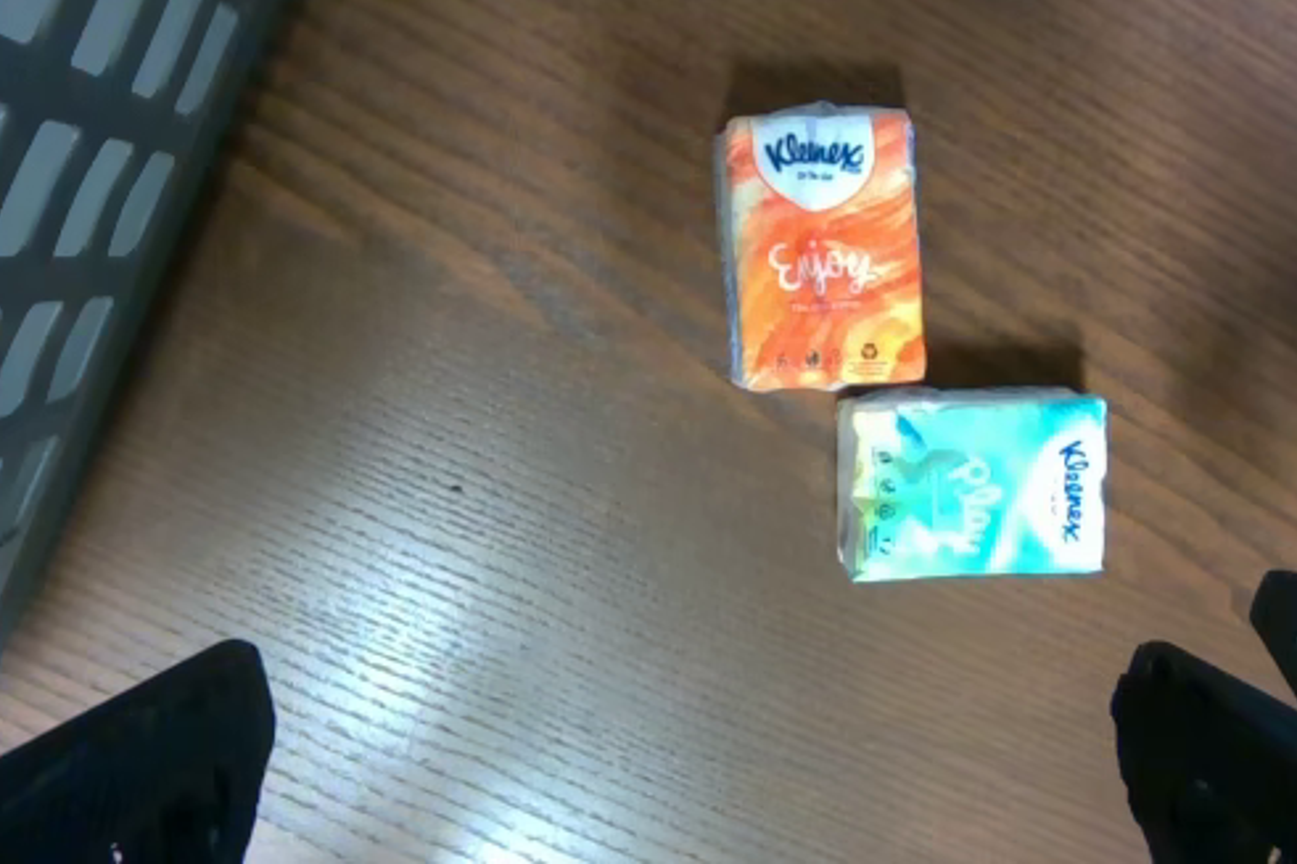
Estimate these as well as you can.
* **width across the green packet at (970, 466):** 51 mm
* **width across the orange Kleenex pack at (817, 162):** 54 mm
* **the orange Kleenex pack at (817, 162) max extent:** 76 mm
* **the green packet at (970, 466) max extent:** 73 mm
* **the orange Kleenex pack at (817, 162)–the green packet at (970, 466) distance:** 93 mm
